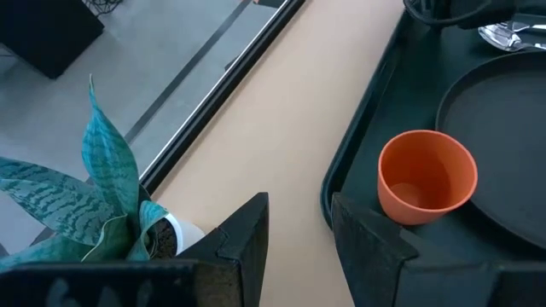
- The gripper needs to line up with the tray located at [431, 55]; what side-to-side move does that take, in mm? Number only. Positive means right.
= 222
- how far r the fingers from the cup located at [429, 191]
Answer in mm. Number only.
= 250
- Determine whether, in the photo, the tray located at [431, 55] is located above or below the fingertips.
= above
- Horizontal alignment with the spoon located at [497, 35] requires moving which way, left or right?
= right
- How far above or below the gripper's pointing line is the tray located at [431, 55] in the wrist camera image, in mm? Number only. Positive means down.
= -57
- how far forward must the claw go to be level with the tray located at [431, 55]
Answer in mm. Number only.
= 342
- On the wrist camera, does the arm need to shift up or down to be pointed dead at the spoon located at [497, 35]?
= up
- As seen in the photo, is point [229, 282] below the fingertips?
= yes
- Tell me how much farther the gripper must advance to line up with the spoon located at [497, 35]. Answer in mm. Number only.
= 321
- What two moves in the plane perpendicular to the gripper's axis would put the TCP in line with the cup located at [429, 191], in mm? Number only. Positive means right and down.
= [158, 83]
